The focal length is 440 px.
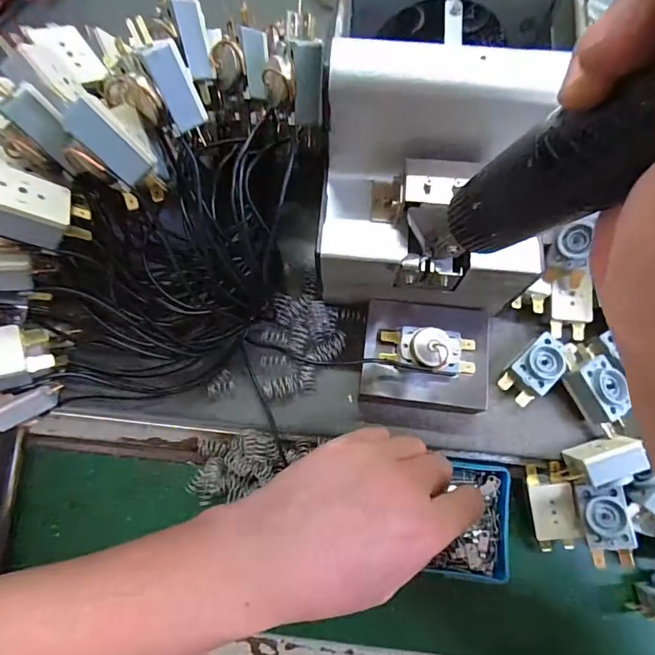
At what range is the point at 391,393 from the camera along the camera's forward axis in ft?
0.908

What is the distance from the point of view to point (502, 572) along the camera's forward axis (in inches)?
10.98

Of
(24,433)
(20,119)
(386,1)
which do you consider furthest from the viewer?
(24,433)

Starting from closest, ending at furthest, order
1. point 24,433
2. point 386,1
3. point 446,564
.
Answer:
point 386,1
point 446,564
point 24,433

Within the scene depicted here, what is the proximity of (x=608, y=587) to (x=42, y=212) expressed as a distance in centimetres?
40.1

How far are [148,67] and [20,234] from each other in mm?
96

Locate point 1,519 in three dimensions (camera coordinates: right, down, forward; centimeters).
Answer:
(-22.2, 13.1, 29.9)

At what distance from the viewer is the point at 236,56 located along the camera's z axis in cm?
24.3

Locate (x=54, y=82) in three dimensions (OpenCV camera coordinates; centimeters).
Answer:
(-13.9, -12.5, 22.2)

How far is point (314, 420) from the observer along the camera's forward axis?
297 millimetres

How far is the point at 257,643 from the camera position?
0.284 meters

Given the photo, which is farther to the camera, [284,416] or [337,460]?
[284,416]

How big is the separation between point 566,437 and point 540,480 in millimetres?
36

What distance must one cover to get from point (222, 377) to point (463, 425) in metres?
0.168

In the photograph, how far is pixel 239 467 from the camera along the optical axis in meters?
0.303

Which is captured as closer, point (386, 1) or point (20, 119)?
point (20, 119)

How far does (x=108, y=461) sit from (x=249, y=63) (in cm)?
28.6

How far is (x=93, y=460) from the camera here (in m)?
0.325

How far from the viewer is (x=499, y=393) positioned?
29.6cm

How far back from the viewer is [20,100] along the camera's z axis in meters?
0.195

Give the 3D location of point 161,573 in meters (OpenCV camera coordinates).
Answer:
(-0.070, 0.104, 0.185)

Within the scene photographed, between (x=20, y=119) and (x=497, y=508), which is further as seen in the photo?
(x=497, y=508)

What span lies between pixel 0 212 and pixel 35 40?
4.95 inches
